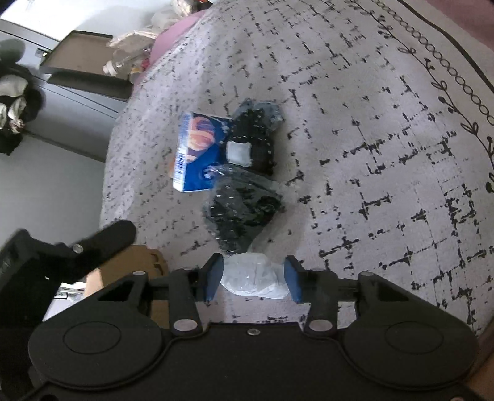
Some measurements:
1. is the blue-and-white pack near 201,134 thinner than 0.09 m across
Yes.
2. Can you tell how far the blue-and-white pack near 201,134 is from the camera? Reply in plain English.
The blue-and-white pack near 201,134 sits 7.5 in from the camera.
